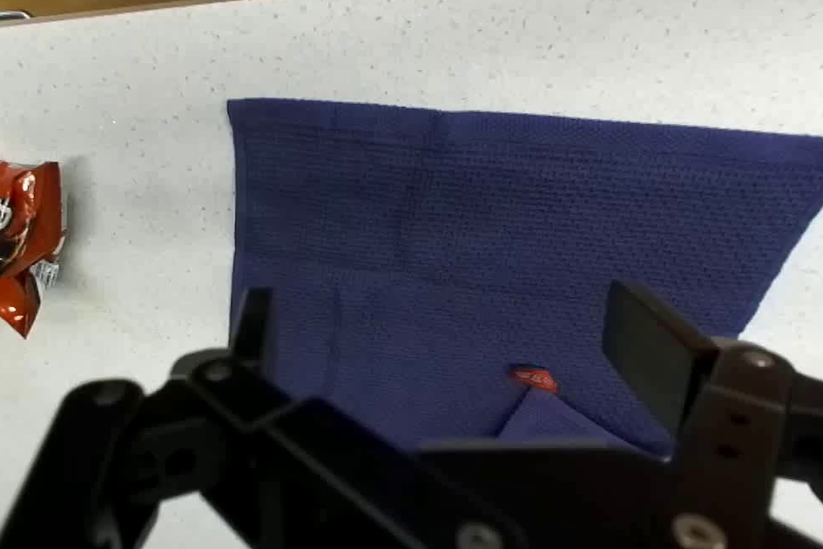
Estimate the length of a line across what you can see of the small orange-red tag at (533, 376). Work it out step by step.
Real span ≈ 3.3 cm
Edges: (510, 369), (556, 383)
Apparent span = √((556 - 510)² + (383 - 369)²) = 48 px
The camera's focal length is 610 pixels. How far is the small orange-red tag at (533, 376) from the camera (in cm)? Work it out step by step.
Depth = focal length × real span / apparent span = 610 × 3.3 / 48 = 41.9 cm
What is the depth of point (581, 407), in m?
0.446
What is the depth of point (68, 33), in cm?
37.5
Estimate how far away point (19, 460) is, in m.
0.586
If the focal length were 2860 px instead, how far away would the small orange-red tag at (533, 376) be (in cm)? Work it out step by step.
Depth = focal length × real span / apparent span = 2860 × 3.3 / 48 = 196.6 cm
